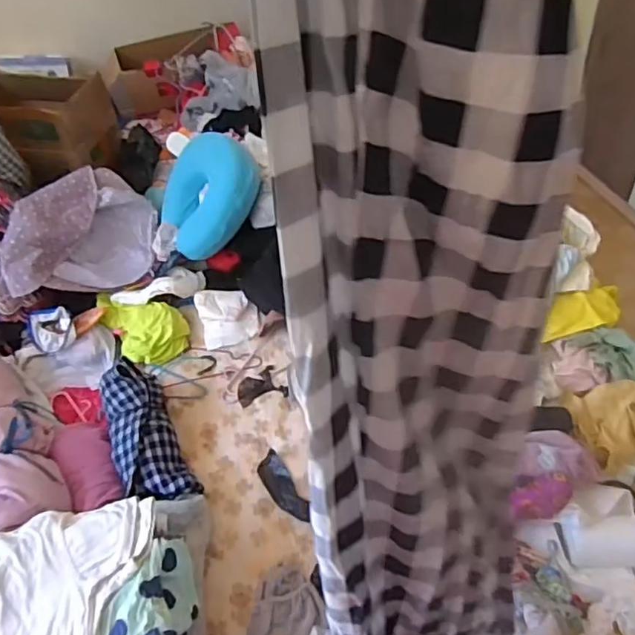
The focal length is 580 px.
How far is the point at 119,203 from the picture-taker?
1.389 m

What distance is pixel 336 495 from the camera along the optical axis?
0.313 m

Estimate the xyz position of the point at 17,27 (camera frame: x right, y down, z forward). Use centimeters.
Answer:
(-81.1, -78.6, 157.2)

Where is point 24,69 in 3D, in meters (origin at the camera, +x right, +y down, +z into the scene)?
(-0.806, -0.684, 1.603)

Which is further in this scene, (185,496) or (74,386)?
(74,386)

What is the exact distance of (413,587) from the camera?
1.377 feet

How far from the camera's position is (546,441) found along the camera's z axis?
89.1cm

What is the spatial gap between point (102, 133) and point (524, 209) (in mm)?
1454

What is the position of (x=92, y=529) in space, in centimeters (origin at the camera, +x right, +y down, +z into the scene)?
(-30.1, 28.4, 78.5)

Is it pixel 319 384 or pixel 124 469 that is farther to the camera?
pixel 124 469

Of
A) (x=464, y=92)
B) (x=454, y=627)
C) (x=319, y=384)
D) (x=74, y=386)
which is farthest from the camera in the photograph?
(x=74, y=386)

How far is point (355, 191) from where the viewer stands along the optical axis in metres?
0.238

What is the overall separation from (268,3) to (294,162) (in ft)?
0.174

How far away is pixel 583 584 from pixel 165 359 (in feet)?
2.782

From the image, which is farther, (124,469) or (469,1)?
(124,469)

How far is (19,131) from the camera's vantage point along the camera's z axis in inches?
54.03

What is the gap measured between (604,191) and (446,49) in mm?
2115

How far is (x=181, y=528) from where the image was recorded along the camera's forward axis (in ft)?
2.992

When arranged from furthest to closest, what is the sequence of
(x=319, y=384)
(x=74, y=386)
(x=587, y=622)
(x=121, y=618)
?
(x=74, y=386) → (x=587, y=622) → (x=121, y=618) → (x=319, y=384)

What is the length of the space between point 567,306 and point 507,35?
3.311ft

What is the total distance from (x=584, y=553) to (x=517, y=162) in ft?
2.609

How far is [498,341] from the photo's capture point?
319 millimetres

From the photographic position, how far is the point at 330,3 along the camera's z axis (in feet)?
0.653
